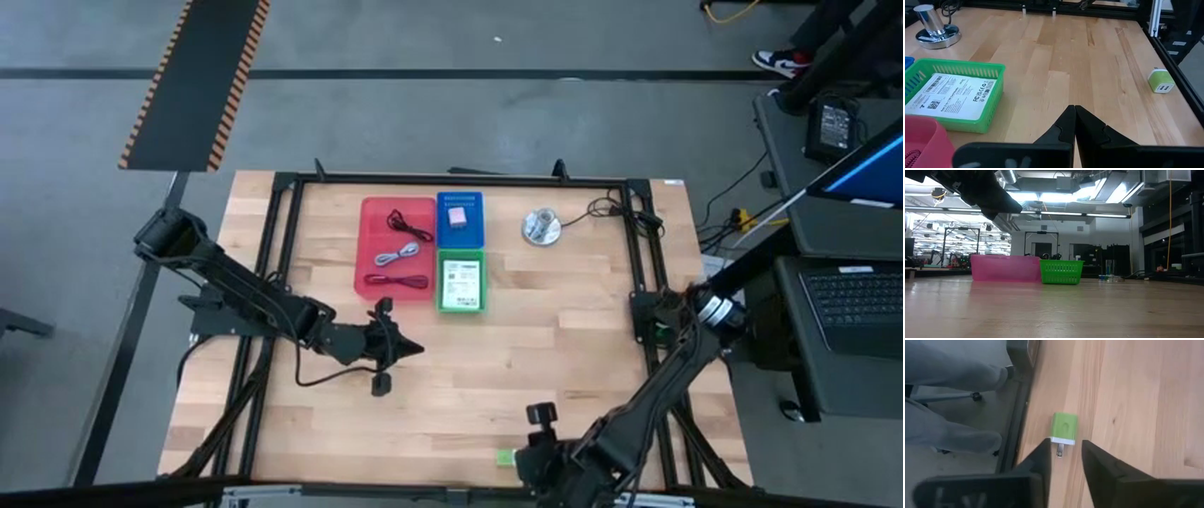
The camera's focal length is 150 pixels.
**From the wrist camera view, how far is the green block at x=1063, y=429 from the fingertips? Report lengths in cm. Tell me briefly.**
8.0 centimeters in a straight line.

